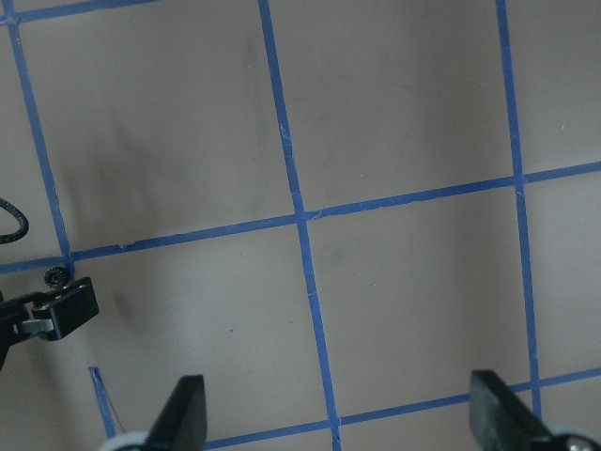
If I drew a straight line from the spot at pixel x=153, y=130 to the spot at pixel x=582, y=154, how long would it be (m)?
0.455 m
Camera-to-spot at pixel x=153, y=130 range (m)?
0.437 m
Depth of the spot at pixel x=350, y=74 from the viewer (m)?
0.442 m
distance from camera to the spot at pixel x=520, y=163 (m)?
0.465 m
